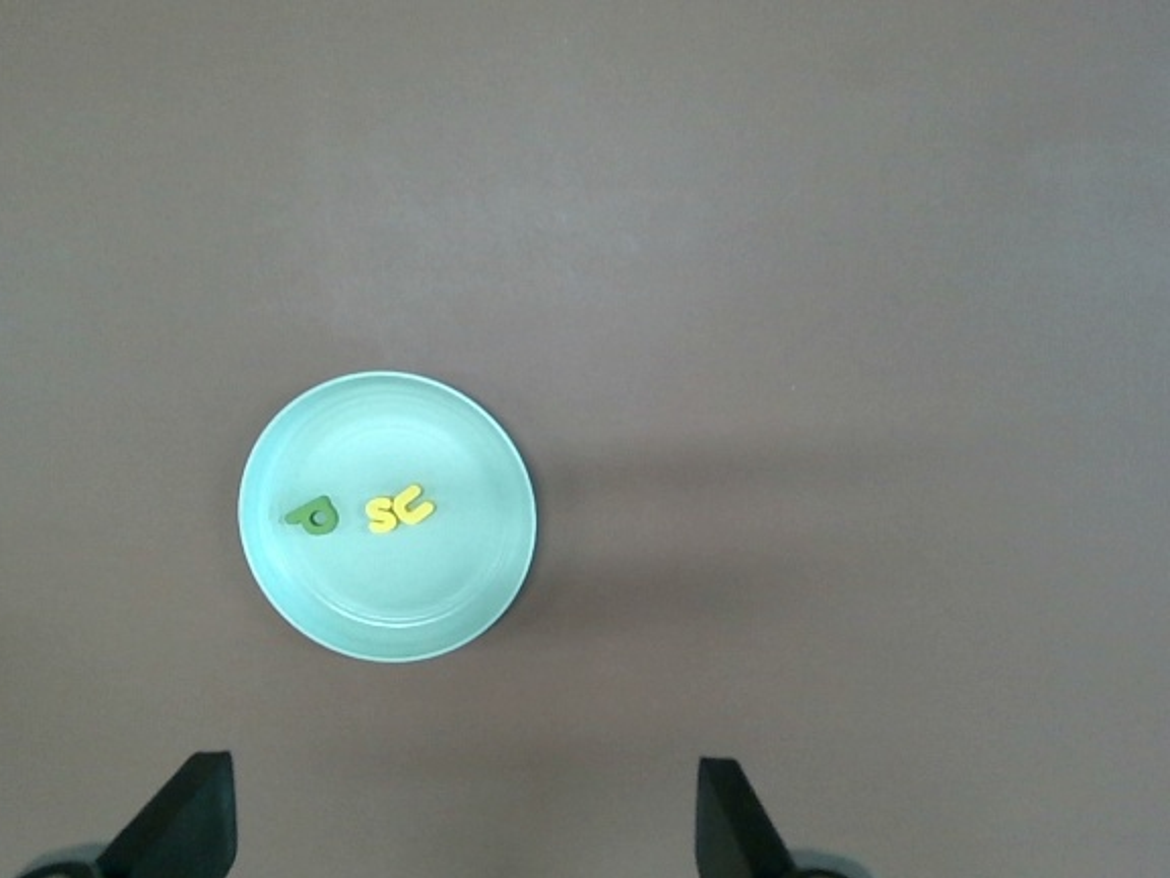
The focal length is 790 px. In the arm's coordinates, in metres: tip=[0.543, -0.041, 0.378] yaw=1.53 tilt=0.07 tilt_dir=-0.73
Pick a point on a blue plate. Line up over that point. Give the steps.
Blue plate: at (386, 570)
Spot straight below the gripper: (526, 491)
Offset right in the image ≈ -0.099 m
Offset up in the image ≈ -0.059 m
Image right, in the arm's axes = (cos(yaw), sin(yaw)) = (cos(1.53), sin(1.53)) = (0.041, 0.999)
Image up, in the arm's axes = (-sin(yaw), cos(yaw)) = (-0.999, 0.041)
Move = offset right · image right + offset up · image up = -0.099 · (0.041, 0.999) + (-0.059) · (-0.999, 0.041) = (0.055, -0.101) m
Target = tip + move = (0.543, -0.041) + (0.055, -0.101) = (0.598, -0.142) m
Length of the move = √(0.055² + (-0.101)²) = 0.115 m
Lined up to begin with (within 0.02 m)? 0.115 ≥ 0.02, so no
